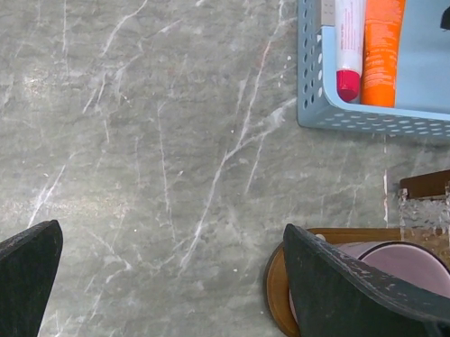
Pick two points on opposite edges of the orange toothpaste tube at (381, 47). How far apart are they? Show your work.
Physical size ≈ 3.0 cm
Edges: (364, 46), (397, 49)
Size in pixels = √((397 − 364)² + (49 − 46)²) = 33 px
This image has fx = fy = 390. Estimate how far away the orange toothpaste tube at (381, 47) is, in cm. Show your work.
Distance from the camera = focal length × physical size ÷ size in pixels = 390 × 3.0 ÷ 33 = 35.5 cm
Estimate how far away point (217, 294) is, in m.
0.34
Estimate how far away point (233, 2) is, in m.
0.38
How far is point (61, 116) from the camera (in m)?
0.34
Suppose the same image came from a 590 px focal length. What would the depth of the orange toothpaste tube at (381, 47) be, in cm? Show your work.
Distance from the camera = focal length × physical size ÷ size in pixels = 590 × 3.0 ÷ 33 = 53.6 cm
